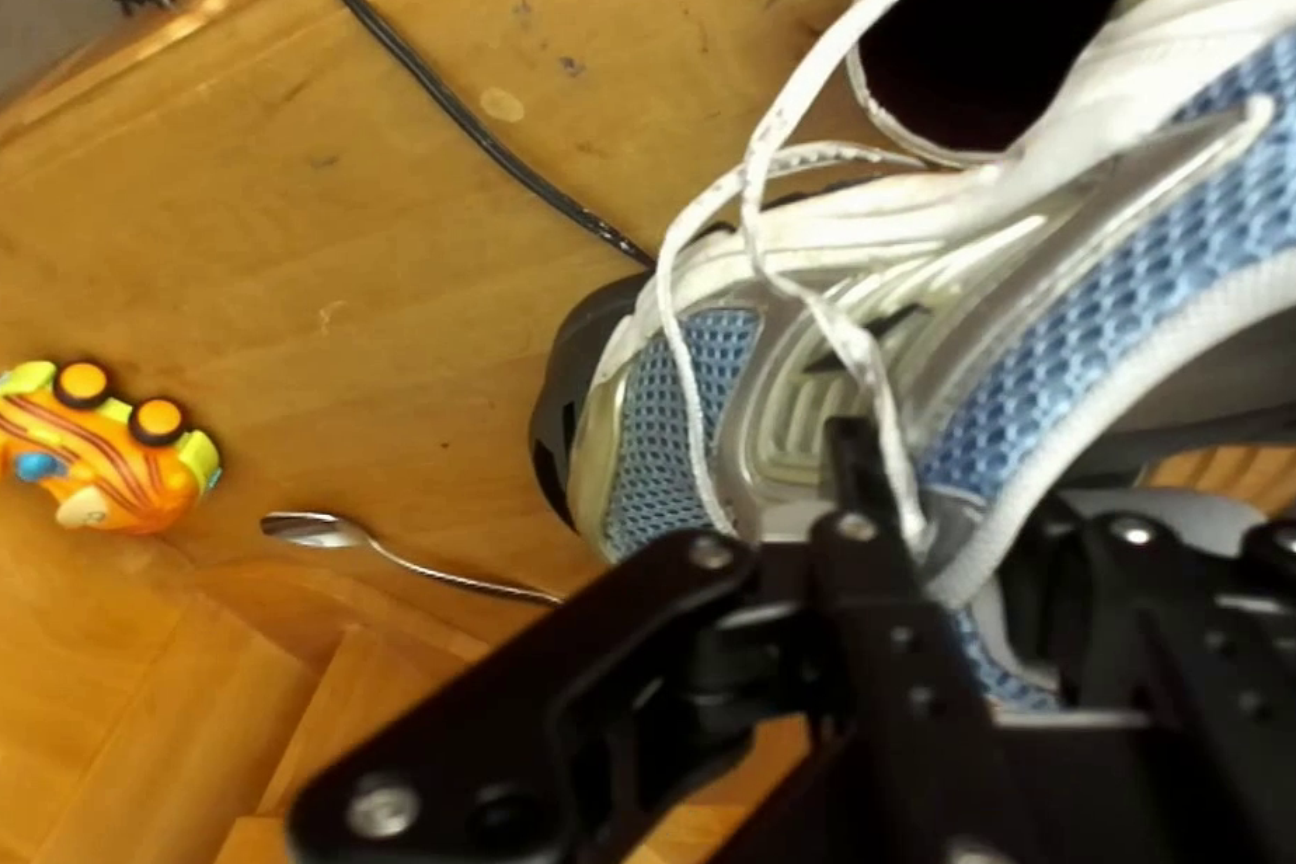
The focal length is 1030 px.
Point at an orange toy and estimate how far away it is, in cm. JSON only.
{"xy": [103, 443], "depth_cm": 57.3}
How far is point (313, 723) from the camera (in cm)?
68.5
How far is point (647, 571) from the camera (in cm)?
11.6
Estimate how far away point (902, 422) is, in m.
0.16
